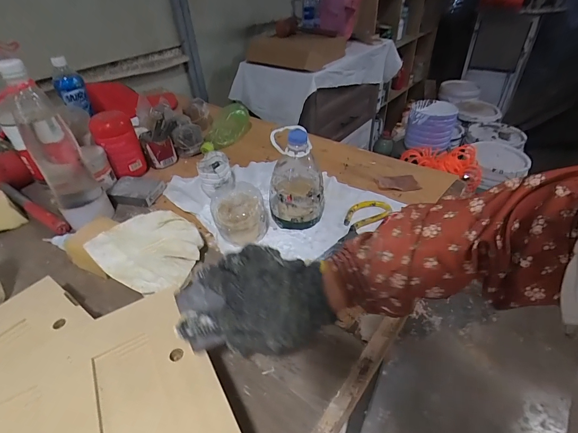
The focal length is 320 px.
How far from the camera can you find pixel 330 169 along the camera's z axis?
0.71 meters

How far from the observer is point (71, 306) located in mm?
415

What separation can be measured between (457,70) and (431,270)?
2296mm

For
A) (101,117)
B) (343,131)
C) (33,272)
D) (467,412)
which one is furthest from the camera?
(343,131)

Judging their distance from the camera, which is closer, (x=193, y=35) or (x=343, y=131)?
(x=193, y=35)

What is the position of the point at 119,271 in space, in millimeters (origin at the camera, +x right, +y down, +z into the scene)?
(-249, 81, 466)

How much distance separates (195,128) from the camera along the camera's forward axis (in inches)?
31.11

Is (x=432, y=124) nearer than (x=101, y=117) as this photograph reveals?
No

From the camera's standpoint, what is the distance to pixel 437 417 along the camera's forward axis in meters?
1.07

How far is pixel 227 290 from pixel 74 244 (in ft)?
1.10

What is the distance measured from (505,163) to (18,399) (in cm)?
180.2

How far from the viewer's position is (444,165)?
54.07 inches

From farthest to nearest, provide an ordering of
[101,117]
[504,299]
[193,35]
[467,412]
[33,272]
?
[193,35] > [467,412] > [101,117] > [33,272] > [504,299]

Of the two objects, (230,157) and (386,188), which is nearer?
(386,188)

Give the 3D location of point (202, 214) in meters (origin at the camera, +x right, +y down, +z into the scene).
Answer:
(-0.165, -0.005, 0.610)

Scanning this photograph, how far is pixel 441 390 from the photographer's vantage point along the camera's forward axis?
1.11m

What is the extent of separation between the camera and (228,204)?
0.53 metres

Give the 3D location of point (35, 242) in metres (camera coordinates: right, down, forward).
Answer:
(-0.466, 0.047, 0.583)

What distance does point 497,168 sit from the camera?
4.785 ft

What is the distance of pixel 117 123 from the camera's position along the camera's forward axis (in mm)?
671

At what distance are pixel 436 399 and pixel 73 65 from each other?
5.995ft

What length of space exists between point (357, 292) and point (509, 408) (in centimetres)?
118.4

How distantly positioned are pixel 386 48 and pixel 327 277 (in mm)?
1430
